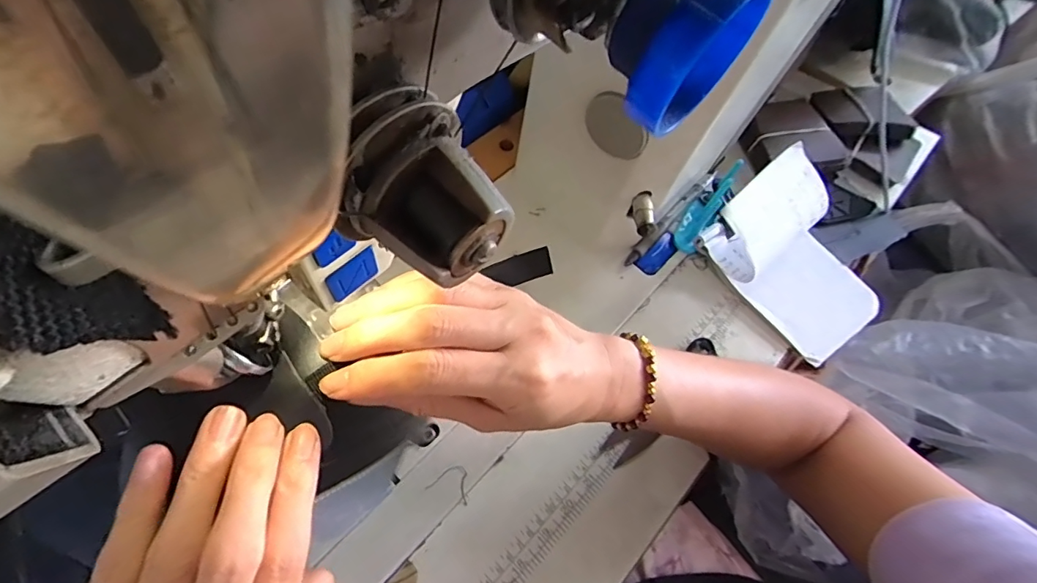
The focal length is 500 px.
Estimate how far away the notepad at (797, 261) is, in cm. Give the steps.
Opposite edges: (744, 186), (867, 325)
Real size: about 15.5 cm
Apparent size = sqrt((867 - 744)^2 + (325 - 186)^2) = 186 px
Depth = focal length * real size / apparent size = 500 * 15.5 / 186 = 41.7 cm
